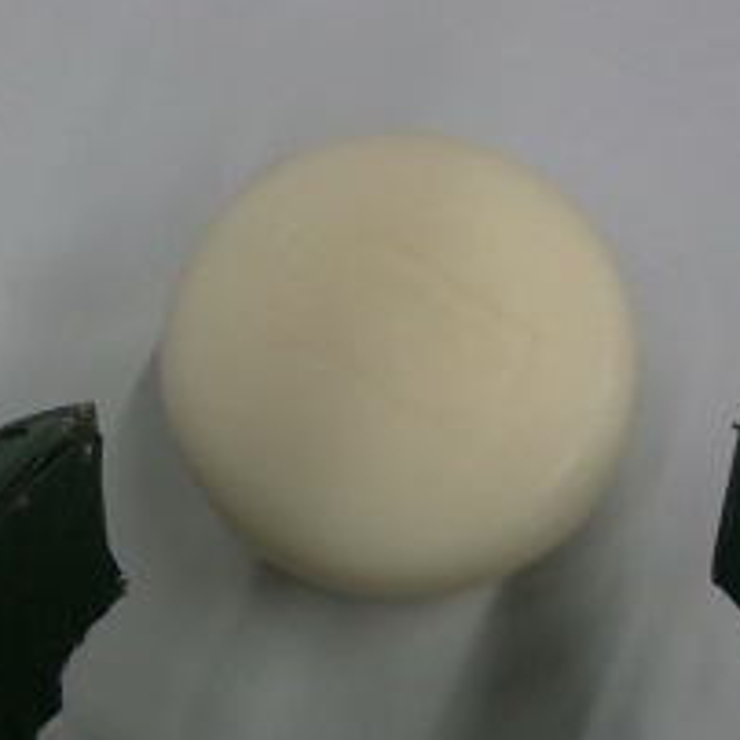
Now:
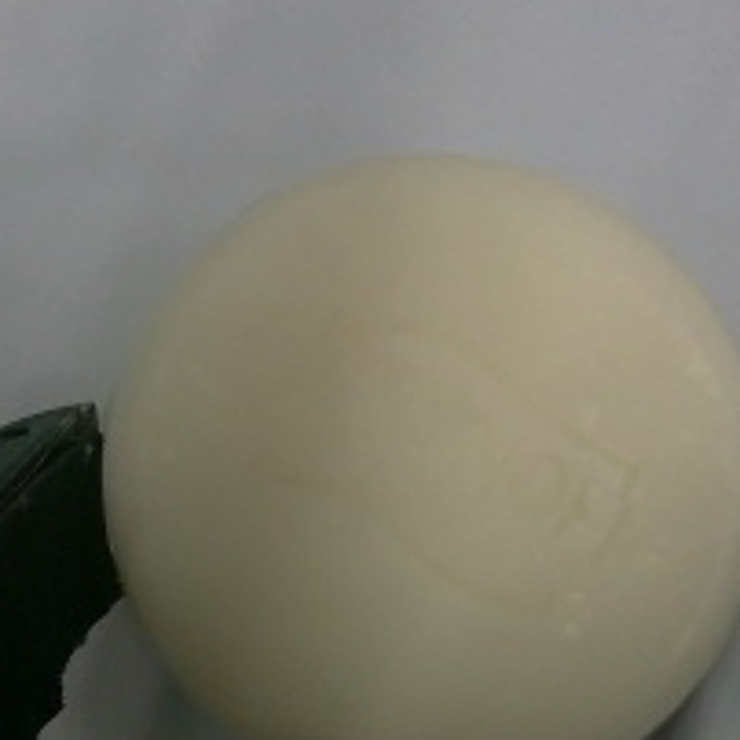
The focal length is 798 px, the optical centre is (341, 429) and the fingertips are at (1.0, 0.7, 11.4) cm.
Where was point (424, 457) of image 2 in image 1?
[387, 329]
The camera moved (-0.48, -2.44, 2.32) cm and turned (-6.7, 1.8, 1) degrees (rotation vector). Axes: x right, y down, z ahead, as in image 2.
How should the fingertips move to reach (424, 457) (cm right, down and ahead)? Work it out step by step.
Match in image 1: (387, 329)
Lens distortion: small
Without the rotation = (387, 329) rotated by (6.7, -1.8, -1) degrees = (360, 232)
Parallax in y = 232 - 457 = -225 px
Pixels from centre = 232 - 429 = -197 px
Depth = (focal length * move down - pixels from centre * move ahead) / parallax = (798 * (-2.44) - (-197) * 2.32) / (-225) = (-1947.12 - (-457.04)) / (-225) = -1490.08 / (-225) = 6.6 cm
Right of the camera = (x - centre x) * depth / focal length = (424 - 341) * 6.6 / 798 = 0.7 cm
Down from the camera = (y - centre y) * depth / focal length = (457 - 429) * 6.6 / 798 = 0.2 cm
From the fingertips = (right, down, depth) - fingertips = (0.7, 0.2, 6.6) - (1.0, 0.7, 11.4) = (-0.3, -0.5, -4.8) cm
Between the fingers? no
